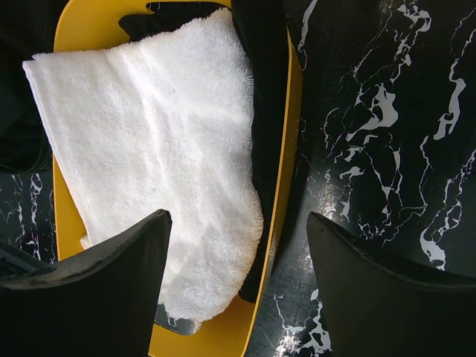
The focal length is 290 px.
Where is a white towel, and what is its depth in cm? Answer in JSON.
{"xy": [149, 149], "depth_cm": 29.2}
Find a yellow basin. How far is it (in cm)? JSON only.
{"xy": [286, 149], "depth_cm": 20.2}
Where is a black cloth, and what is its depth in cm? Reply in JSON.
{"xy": [264, 111], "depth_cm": 18.2}
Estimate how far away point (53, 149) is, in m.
0.261
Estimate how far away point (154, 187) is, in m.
0.296
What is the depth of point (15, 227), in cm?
50.5
